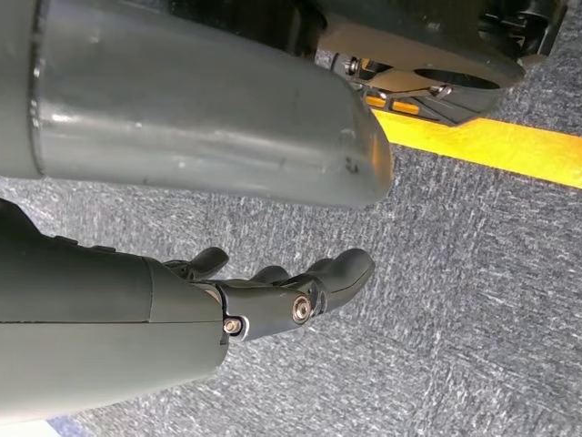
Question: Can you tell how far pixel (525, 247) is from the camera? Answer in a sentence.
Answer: The scene depth at pixel (525, 247) is 45.8cm.

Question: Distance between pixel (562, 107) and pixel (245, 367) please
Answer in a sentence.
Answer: The real-world distance between pixel (562, 107) and pixel (245, 367) is approximately 53.0cm.

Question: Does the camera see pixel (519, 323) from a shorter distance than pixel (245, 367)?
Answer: Yes

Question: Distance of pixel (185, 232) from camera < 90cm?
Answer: Yes

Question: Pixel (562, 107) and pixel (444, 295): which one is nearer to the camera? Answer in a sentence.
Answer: Between pixel (562, 107) and pixel (444, 295), the one that comes first in depth is pixel (562, 107).

